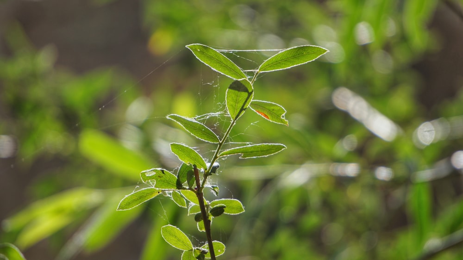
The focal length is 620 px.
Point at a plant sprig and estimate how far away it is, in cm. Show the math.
Location: (198, 164)
Opposite edges: (165, 239), (285, 49)
Apparent span = sqrt((285 - 165)^2 + (239 - 49)^2) = 225 px
True span ≈ 10.2 cm
Distance = focal length * true span / apparent span = 620 * 10.2 / 225 = 28.1 cm
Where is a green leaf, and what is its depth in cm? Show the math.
Location: (112, 154)
Opposite edges: (79, 137), (147, 168)
Apparent span = sqrt((147 - 79)^2 + (168 - 137)^2) = 75 px
True span ≈ 5.9 cm
Distance = focal length * true span / apparent span = 620 * 5.9 / 75 = 48.8 cm
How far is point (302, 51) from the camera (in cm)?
27.8
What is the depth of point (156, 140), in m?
0.56
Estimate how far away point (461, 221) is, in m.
0.45
